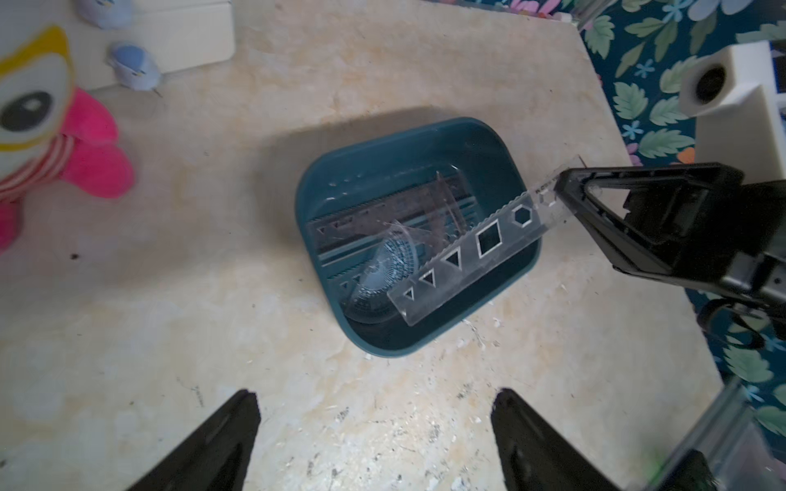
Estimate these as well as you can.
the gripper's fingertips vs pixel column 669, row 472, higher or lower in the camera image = higher
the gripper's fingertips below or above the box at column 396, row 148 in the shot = below
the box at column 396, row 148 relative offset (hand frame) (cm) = right by 1.6 / up by 4.7 / forward by 21.8
